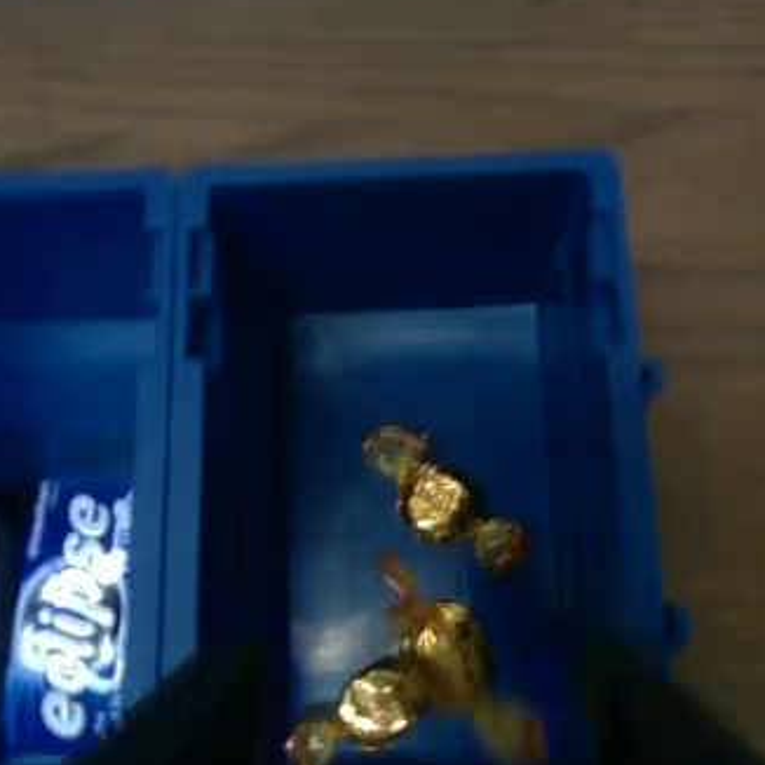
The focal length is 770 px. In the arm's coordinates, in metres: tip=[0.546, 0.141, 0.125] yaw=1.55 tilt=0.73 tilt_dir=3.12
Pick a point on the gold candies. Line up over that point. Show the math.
Gold candies: at (435, 508)
Where the gripper would land: (436, 607)
Gap right in the picture ≈ -0.001 m
Gap up in the picture ≈ 0.028 m
Picture right, in the arm's axes = (cos(yaw), sin(yaw)) = (cos(1.55), sin(1.55)) = (0.021, 1.000)
Picture up, in the arm's axes = (-sin(yaw), cos(yaw)) = (-1.000, 0.021)
Move = gap right × picture right + gap up × picture up = -0.001 × (0.021, 1.000) + 0.028 × (-1.000, 0.021) = (-0.028, 0.000) m
Target = tip + move = (0.546, 0.141) + (-0.028, 0.000) = (0.518, 0.141) m
Length of the move = √((-0.028)² + 0.000²) = 0.028 m
Lined up before moving (within 0.02 m)? 0.028 ≥ 0.02, so no
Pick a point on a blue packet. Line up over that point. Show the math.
Blue packet: at (38, 615)
Where the gripper would land: (436, 607)
Gap right in the picture ≈ -0.103 m
Gap up in the picture ≈ -0.004 m
Picture right, in the arm's axes = (cos(yaw), sin(yaw)) = (cos(1.55), sin(1.55)) = (0.021, 1.000)
Picture up, in the arm's axes = (-sin(yaw), cos(yaw)) = (-1.000, 0.021)
Move = gap right × picture right + gap up × picture up = -0.103 × (0.021, 1.000) + (-0.004) × (-1.000, 0.021) = (0.002, -0.103) m
Target = tip + move = (0.546, 0.141) + (0.002, -0.103) = (0.548, 0.038) m
Length of the move = √(0.002² + (-0.103)²) = 0.103 m
Lined up before moving (within 0.02 m)? 0.103 ≥ 0.02, so no
